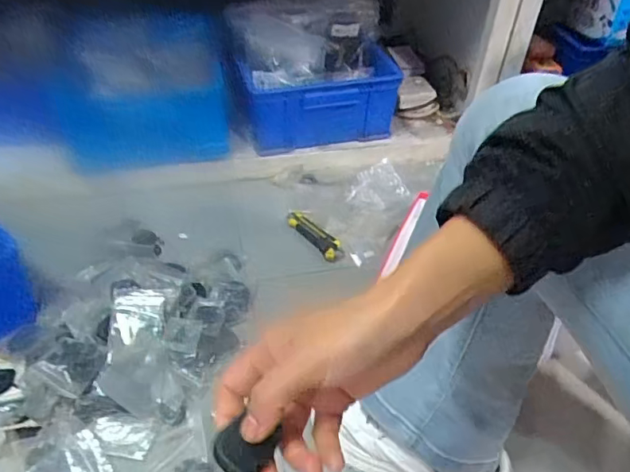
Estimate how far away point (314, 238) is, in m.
0.913
